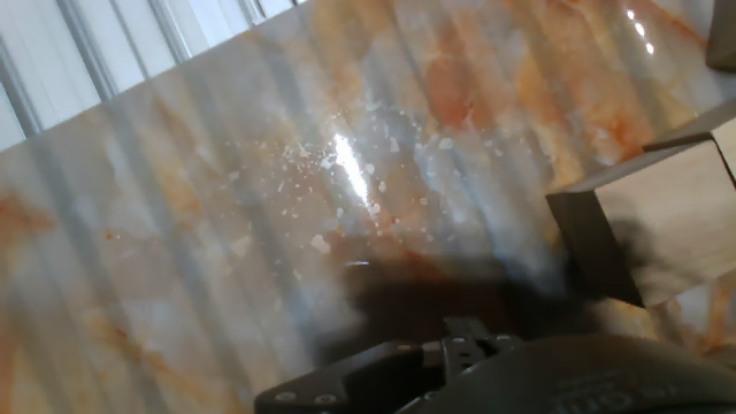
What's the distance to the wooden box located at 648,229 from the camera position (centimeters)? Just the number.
23.4
